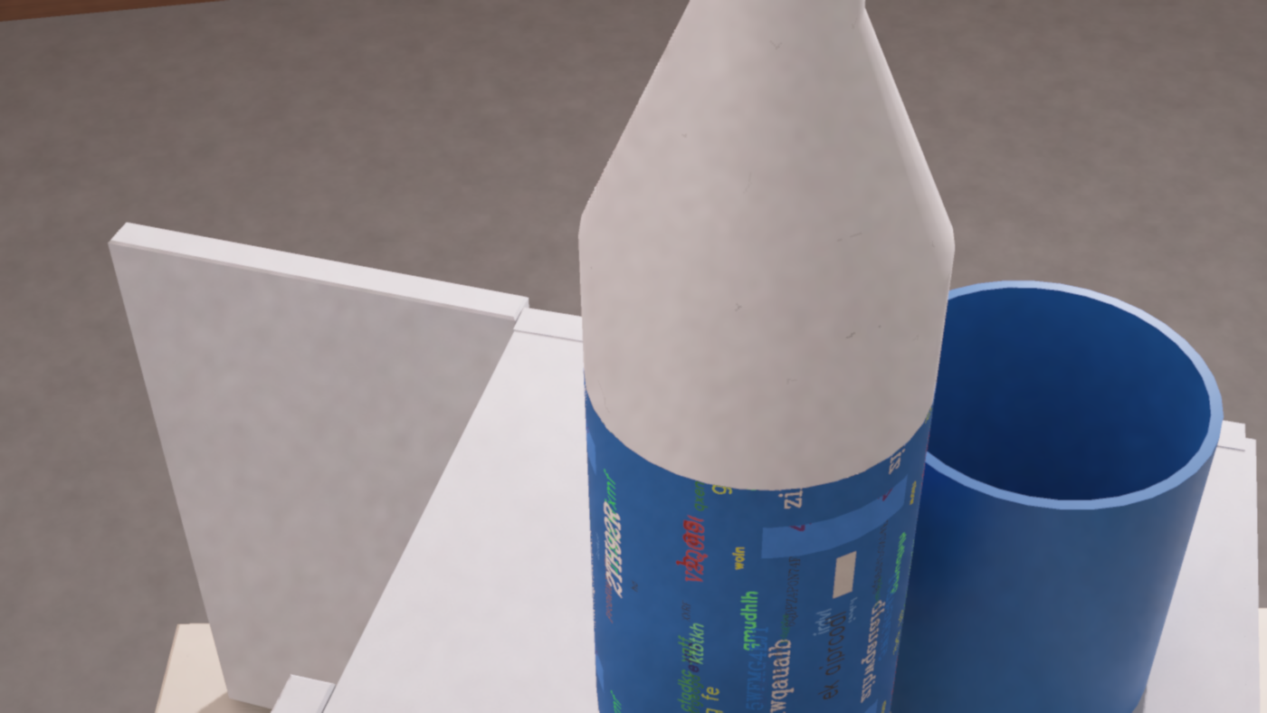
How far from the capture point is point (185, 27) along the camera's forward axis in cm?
288.2

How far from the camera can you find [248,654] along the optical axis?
0.809 m

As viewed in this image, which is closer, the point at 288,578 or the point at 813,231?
the point at 813,231

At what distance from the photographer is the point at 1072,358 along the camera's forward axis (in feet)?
1.571

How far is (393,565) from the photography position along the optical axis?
731mm

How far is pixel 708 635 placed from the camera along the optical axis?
1.207 feet

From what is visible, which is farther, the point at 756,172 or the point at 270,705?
the point at 270,705

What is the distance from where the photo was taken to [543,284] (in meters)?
2.329

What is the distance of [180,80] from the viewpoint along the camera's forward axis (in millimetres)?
2751

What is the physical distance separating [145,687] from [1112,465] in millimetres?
1508

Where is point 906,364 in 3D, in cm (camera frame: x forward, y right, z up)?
(32.9, 5.3, -0.2)

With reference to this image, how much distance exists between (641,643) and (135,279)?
357 mm

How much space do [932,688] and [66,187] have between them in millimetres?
2288

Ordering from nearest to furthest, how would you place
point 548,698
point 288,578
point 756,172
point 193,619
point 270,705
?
point 756,172 < point 548,698 < point 288,578 < point 270,705 < point 193,619

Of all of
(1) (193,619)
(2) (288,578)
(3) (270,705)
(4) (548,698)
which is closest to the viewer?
(4) (548,698)

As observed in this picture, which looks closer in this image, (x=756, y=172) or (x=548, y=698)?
(x=756, y=172)

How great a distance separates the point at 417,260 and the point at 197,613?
26.56 inches

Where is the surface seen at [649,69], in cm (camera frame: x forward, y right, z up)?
(276.1, 2.6, 47.1)

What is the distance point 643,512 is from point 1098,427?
18.8cm

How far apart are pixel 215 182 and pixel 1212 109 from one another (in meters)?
1.547

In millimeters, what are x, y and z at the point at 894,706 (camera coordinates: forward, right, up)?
(476, 74, -99)

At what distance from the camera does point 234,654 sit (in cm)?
81.2

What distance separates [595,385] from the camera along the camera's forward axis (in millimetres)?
349
